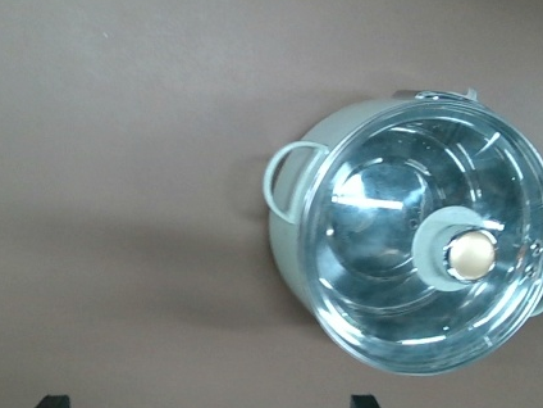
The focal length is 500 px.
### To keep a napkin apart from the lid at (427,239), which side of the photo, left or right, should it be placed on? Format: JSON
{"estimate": "left"}

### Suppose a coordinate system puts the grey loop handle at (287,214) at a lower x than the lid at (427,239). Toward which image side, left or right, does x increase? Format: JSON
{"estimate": "right"}

